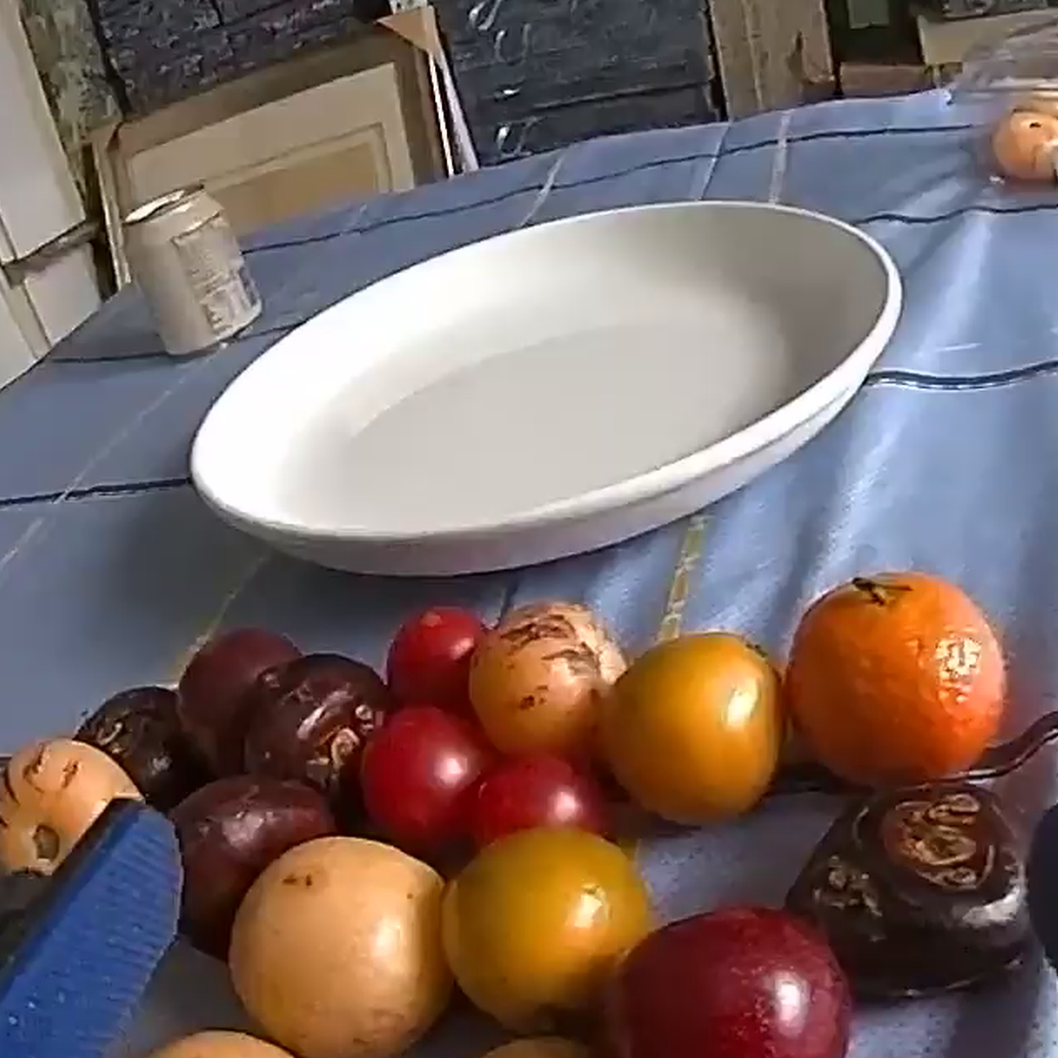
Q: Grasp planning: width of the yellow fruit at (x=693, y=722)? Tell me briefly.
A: It's about 0.037 metres across.
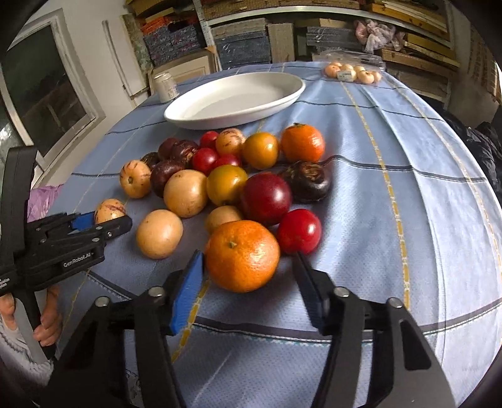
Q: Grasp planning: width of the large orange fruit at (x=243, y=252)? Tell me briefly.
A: It's about 0.044 metres across.
